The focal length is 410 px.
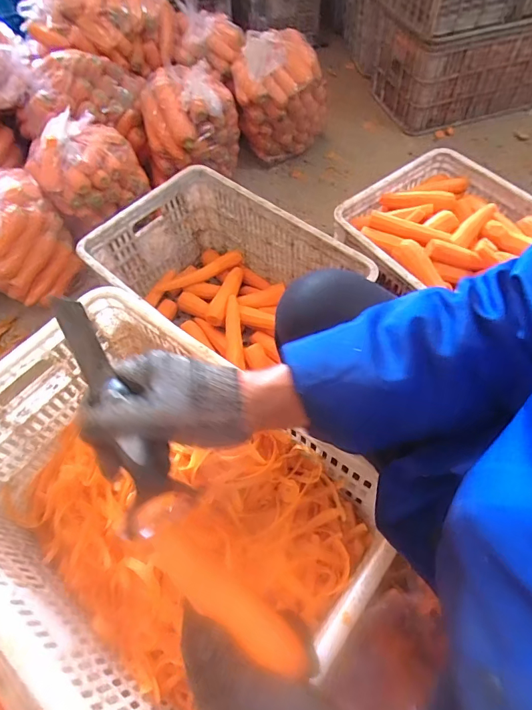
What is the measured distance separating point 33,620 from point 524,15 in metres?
1.825

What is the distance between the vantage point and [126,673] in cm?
57.7

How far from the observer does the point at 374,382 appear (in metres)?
0.321

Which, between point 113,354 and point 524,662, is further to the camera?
point 113,354

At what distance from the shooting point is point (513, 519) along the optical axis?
235 millimetres

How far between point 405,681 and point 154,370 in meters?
0.631

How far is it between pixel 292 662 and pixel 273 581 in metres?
0.323

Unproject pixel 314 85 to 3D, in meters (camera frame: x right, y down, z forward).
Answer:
(0.142, -0.791, 1.214)

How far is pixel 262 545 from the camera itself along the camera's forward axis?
597 millimetres

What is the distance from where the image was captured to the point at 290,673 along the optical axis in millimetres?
275

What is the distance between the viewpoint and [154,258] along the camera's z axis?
1034 mm

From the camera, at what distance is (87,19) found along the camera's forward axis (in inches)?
46.30

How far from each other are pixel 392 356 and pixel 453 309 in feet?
0.201

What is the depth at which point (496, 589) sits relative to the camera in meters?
0.240

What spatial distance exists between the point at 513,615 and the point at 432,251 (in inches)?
25.65

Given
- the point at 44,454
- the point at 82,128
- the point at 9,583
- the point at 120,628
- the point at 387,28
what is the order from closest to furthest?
the point at 9,583 < the point at 120,628 < the point at 44,454 < the point at 82,128 < the point at 387,28

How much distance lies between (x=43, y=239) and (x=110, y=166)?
246 mm

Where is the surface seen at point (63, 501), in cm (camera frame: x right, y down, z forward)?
(-35.2, 25.6, 72.2)

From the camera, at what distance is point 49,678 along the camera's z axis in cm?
44.5

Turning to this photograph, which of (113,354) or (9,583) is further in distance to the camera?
(113,354)

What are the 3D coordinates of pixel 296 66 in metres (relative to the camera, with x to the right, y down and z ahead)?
(0.086, -0.812, 1.166)

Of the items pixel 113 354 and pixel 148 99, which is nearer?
pixel 113 354

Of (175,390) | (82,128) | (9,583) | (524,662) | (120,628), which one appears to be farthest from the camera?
(82,128)
